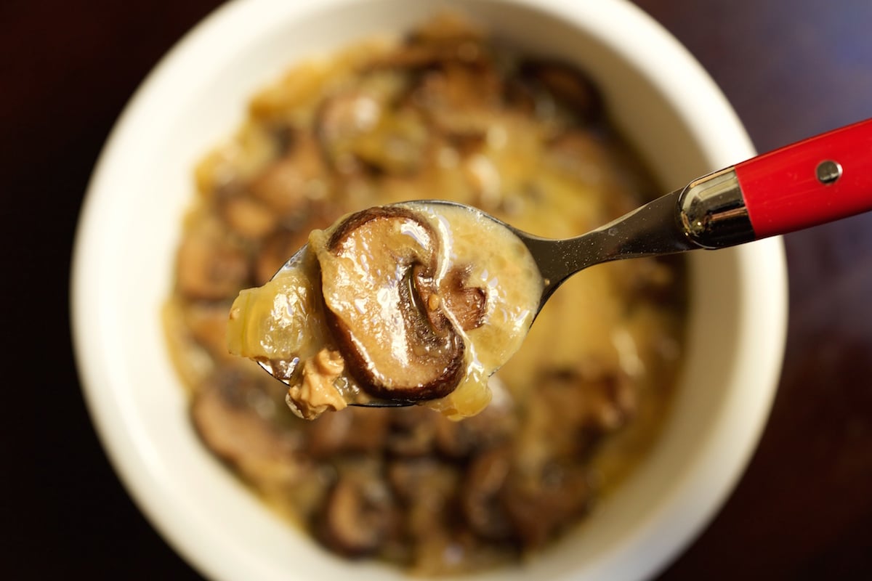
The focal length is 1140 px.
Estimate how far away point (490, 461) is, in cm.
28.1
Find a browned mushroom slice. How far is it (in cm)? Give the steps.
Pixel: (389, 305)
Edges: (362, 213), (419, 399)
Apparent span = sqrt((419 - 362)**2 + (399 - 213)**2) = 195 px
Physical span ~ 3.6 cm
Distance from the camera = focal length * physical span / apparent span = 1140 * 3.6 / 195 = 21.0 cm
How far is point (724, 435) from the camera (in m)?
0.255
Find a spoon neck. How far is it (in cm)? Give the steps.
Pixel: (612, 242)
Edges: (539, 265), (679, 221)
Apparent span = sqrt((679 - 539)**2 + (265 - 221)**2) = 147 px
Physical span ~ 2.8 cm
Distance from the camera = focal length * physical span / apparent span = 1140 * 2.8 / 147 = 21.7 cm
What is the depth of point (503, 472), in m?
0.281
